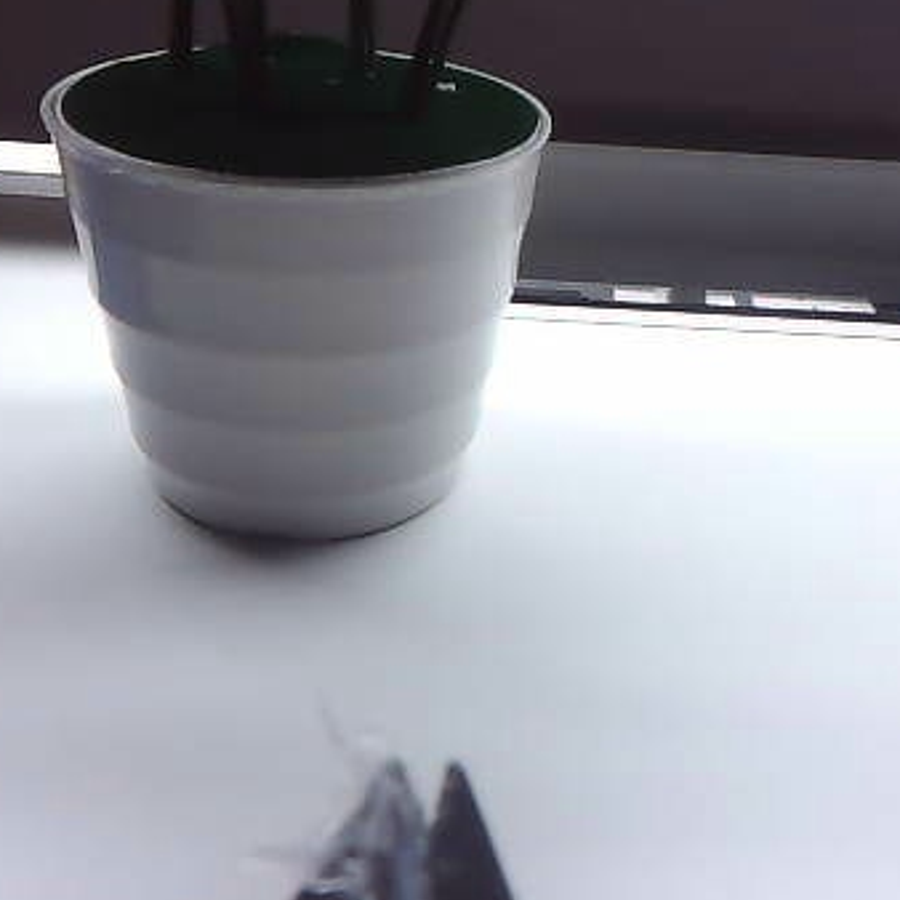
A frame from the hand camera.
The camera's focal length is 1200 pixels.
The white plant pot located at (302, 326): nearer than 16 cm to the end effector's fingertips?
Nope
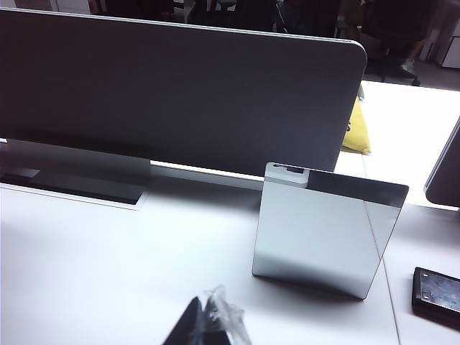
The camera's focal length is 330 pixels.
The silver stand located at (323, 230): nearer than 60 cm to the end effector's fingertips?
Yep
